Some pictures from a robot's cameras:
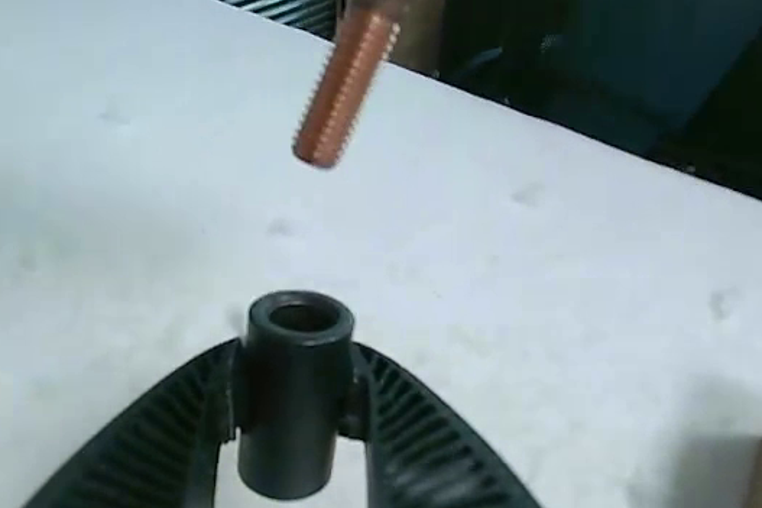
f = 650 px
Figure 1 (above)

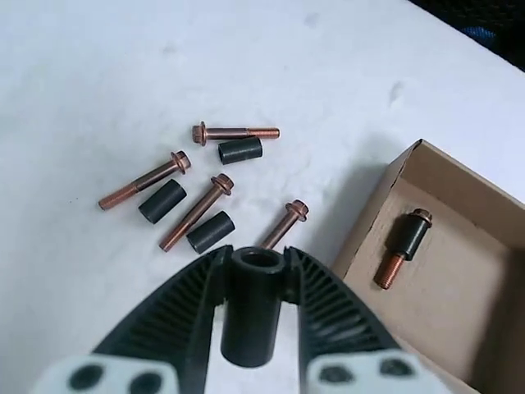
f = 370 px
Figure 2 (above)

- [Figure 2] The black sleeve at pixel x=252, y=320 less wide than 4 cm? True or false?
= true
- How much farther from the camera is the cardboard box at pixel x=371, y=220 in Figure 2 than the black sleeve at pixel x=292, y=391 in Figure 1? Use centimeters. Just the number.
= 15
